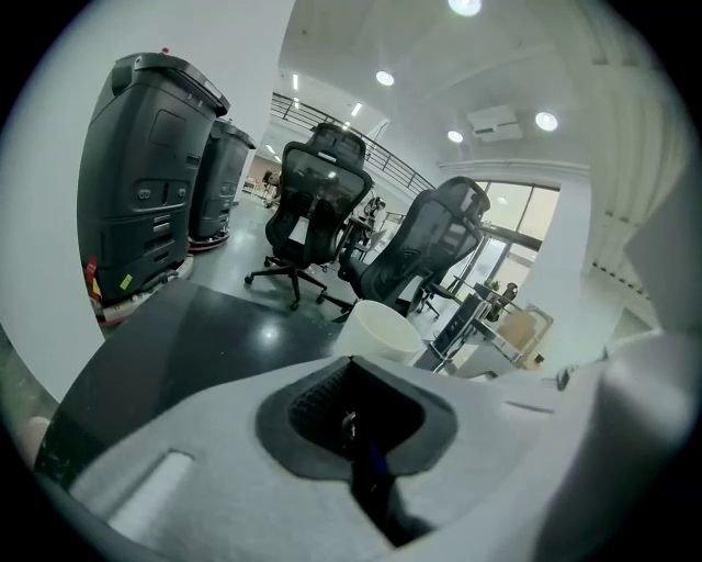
Which has the lower depth value, the spot at (295, 225) or the spot at (347, 154)?
The spot at (347, 154)
Tell me the distance from the viewpoint to the spot at (376, 134).
Approximately 467.5 centimetres
Depth of the spot at (308, 170) from the viewer?
Approximately 76.3 centimetres
